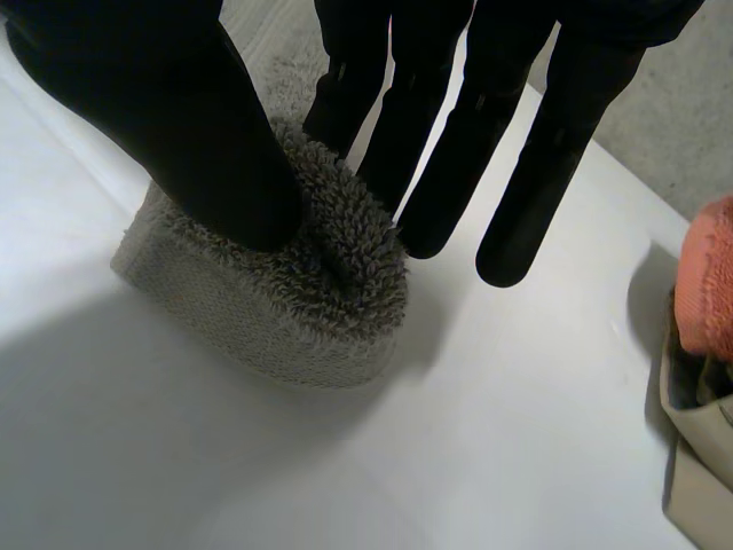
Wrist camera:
Query: Is it point [427, 435] or the beige cloth at [699, 480] that's farther from the camera?
Result: beige cloth at [699, 480]
Query: Report the point-to-point distance between point [89, 368] and the beige cloth at [699, 480]. Measure in cm.
Result: 22.7
Query: Depth to point [522, 371], please. Measure in cm.
Result: 18.8
Query: In this picture, how far from the camera is point [695, 462], in cm?
Result: 19.1
Query: Using depth, how far is point [427, 435] from point [20, 108], in cm?
Result: 16.9
Query: Which one is farther, camera-wise: point [57, 457] or point [20, 108]?
Result: point [20, 108]
Query: How far from point [695, 462] is point [221, 323], in cm?
Result: 20.5
